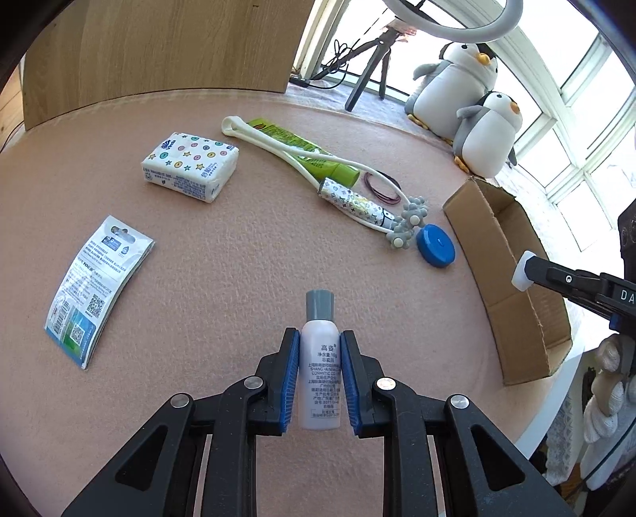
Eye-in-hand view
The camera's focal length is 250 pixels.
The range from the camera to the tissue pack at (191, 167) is 15.9 cm.
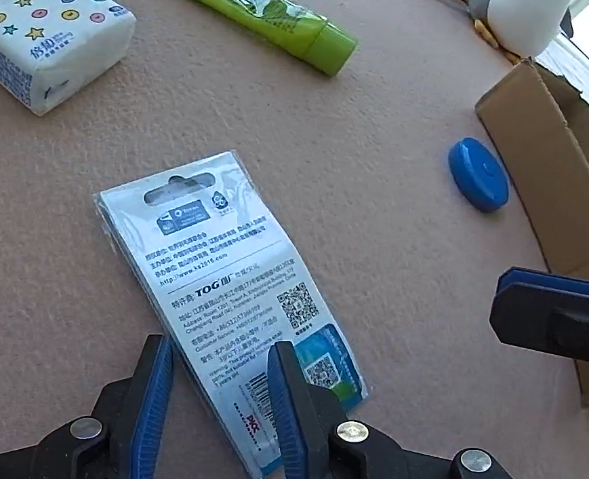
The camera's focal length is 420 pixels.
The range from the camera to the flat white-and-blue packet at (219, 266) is 13.5 cm.
